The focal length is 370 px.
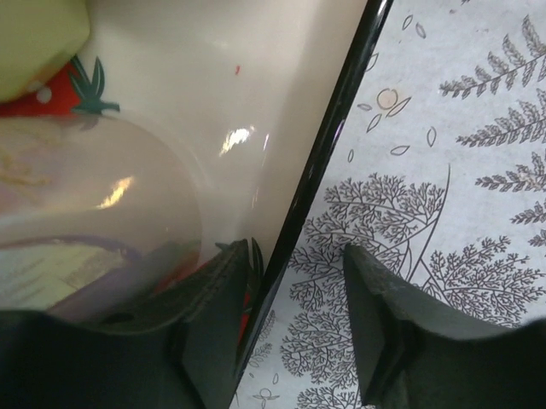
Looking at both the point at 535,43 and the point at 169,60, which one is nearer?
the point at 535,43

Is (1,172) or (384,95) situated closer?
(1,172)

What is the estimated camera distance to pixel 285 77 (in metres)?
0.13

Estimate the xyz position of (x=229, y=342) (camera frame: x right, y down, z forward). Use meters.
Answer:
(-0.012, 0.040, 0.107)

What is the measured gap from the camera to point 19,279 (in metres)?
0.07

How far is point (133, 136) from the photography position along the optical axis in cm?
13.7

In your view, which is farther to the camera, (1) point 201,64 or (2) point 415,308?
(1) point 201,64

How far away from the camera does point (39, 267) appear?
7.7cm

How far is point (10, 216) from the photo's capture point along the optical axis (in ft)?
0.25

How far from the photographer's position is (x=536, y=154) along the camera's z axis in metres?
0.12

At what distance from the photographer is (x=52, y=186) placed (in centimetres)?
8.9

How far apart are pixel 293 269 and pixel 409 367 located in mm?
91

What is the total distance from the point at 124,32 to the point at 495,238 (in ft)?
0.53

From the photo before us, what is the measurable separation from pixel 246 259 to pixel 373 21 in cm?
9.4

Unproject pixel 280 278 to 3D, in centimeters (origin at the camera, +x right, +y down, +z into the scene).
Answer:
(0.3, 3.2, 16.0)

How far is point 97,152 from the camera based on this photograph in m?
0.11

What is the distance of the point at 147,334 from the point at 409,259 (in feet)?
0.38
